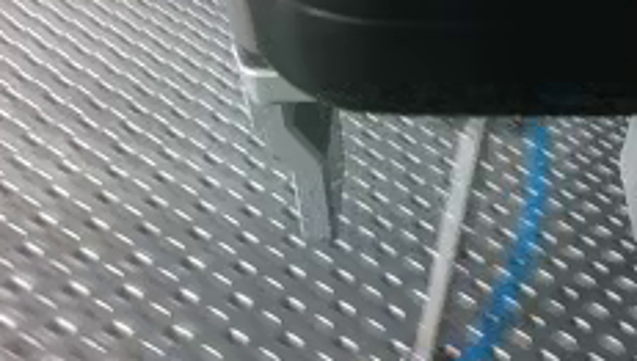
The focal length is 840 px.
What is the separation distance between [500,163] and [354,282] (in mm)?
137

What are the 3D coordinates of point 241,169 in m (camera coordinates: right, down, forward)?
(-0.037, -0.005, 0.409)

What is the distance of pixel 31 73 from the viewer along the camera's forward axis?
0.465 meters

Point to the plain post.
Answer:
(448, 232)

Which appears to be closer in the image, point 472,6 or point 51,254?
point 472,6

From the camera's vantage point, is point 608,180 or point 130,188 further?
point 608,180

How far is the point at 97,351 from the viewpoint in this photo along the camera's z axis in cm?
30.3

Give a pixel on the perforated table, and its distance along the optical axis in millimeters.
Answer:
(39, 161), 396 millimeters

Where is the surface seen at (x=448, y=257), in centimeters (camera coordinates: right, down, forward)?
(4.4, 2.6, 28.0)

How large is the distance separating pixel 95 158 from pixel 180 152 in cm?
3.8

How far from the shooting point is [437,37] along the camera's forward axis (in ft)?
0.274

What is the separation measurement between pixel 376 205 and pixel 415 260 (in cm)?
4.2

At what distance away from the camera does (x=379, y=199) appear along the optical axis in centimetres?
40.5

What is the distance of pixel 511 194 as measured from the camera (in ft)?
1.374

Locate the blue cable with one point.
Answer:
(517,260)

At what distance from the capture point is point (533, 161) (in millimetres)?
450

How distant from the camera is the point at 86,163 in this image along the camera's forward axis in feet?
1.310

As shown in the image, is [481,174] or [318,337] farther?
[481,174]

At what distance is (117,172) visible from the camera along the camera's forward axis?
1.304 ft

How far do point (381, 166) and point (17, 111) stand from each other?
0.584 feet
